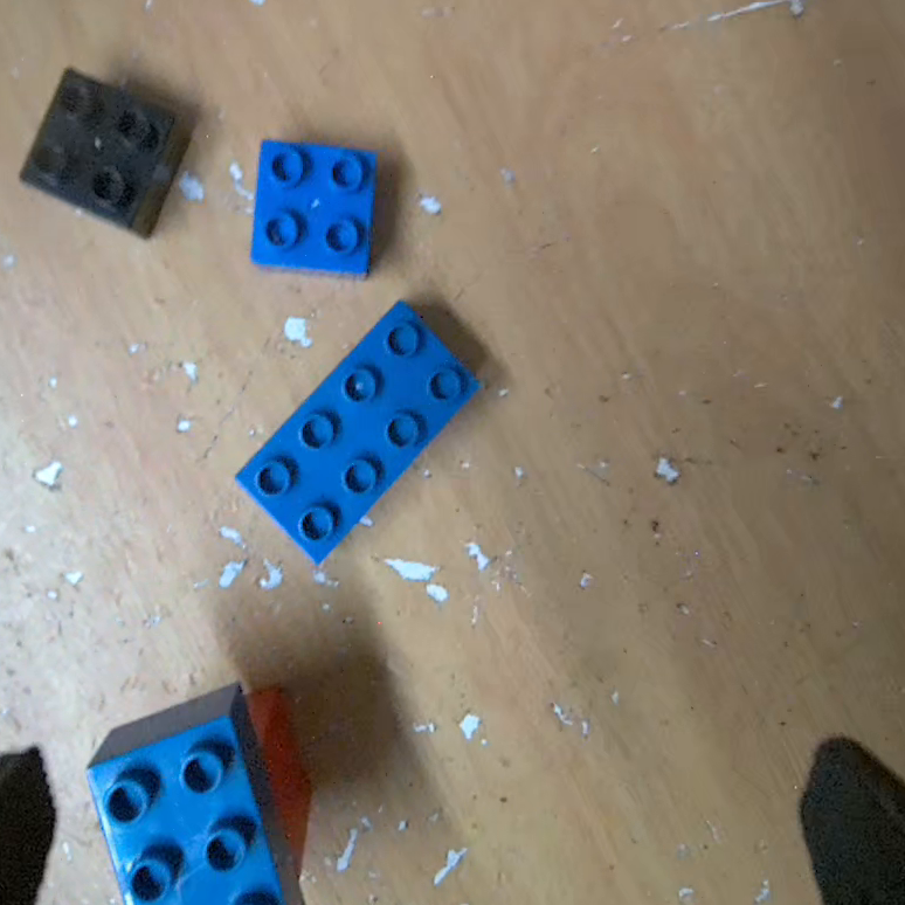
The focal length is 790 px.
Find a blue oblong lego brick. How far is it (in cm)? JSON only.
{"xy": [398, 389], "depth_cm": 21.2}
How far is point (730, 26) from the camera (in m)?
0.24
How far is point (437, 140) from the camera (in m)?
0.23
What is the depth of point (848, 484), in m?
0.24
